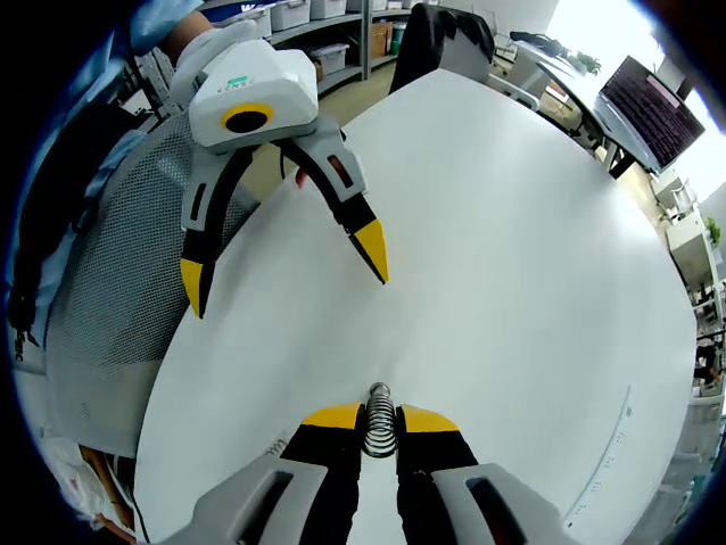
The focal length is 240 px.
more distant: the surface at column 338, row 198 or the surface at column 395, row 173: surface at column 395, row 173
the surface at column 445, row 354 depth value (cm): 20
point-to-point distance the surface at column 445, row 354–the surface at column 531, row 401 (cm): 11
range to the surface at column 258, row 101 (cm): 8
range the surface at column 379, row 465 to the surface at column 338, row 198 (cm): 22
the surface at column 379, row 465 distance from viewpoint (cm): 16
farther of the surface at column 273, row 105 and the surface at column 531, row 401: surface at column 531, row 401
